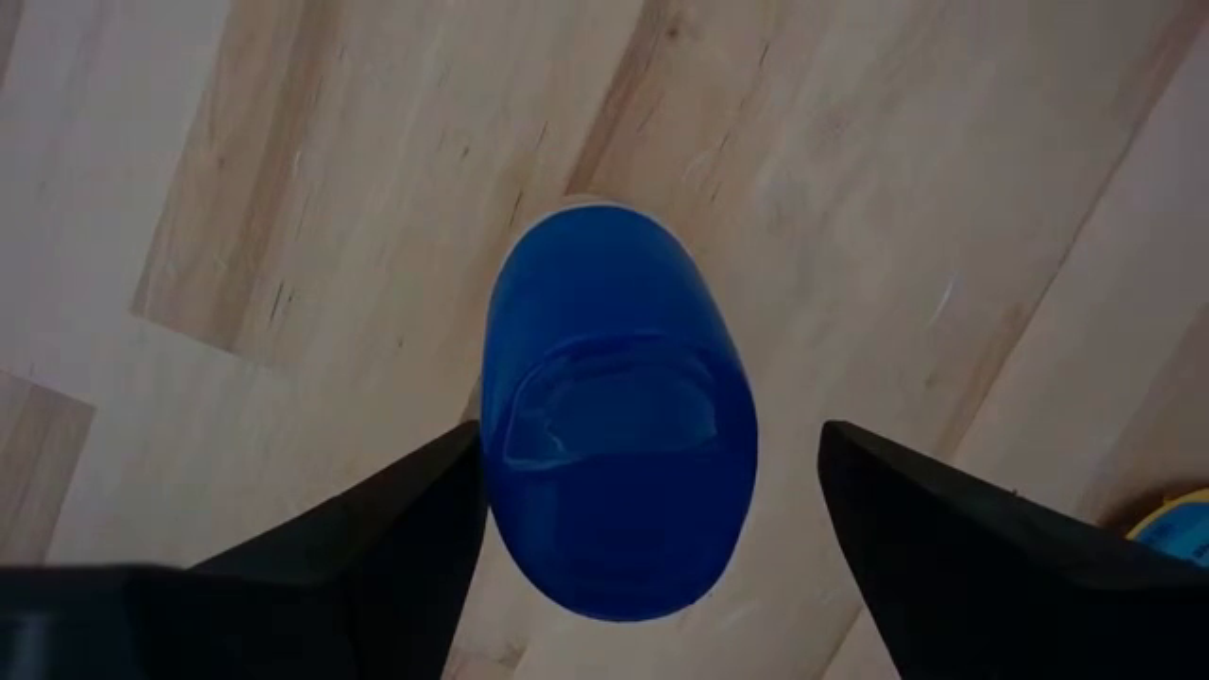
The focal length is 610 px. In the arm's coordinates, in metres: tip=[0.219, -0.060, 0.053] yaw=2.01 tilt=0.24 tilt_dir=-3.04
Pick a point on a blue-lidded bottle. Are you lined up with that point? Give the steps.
Blue-lidded bottle: at (618, 408)
Going straight down, the gripper lands at: (665, 453)
Error right in the image ≈ -0.010 m
Error up in the image ≈ 0.014 m
Image right, in the arm's axes = (cos(yaw), sin(yaw)) = (cos(2.01), sin(2.01)) = (-0.425, 0.905)
Image up, in the arm's axes = (-sin(yaw), cos(yaw)) = (-0.905, -0.425)
Move = error right × image right + error up × image up = -0.010 × (-0.425, 0.905) + 0.014 × (-0.905, -0.425) = (-0.008, -0.015) m
Target = tip + move = (0.219, -0.060) + (-0.008, -0.015) = (0.211, -0.075) m
Distance to move = √((-0.008)² + (-0.015)²) = 0.017 m
Lined up (within 0.02 m)? 0.017 < 0.02, so yes
